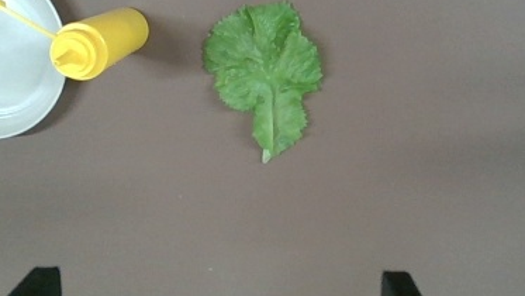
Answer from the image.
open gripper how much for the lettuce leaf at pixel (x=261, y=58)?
roughly 111 mm

